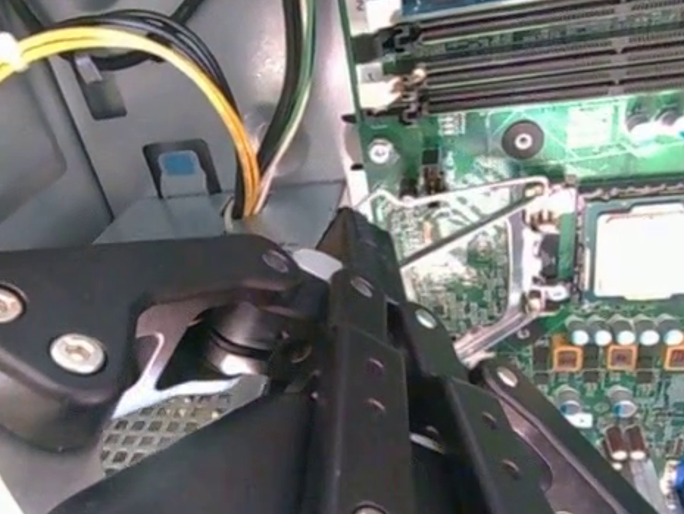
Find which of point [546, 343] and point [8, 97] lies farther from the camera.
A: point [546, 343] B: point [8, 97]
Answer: A: point [546, 343]
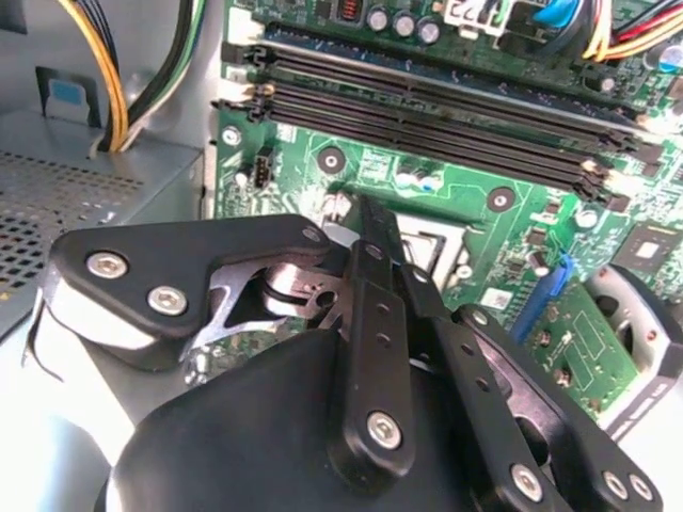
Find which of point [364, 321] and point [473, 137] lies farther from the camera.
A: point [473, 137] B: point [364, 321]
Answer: A: point [473, 137]
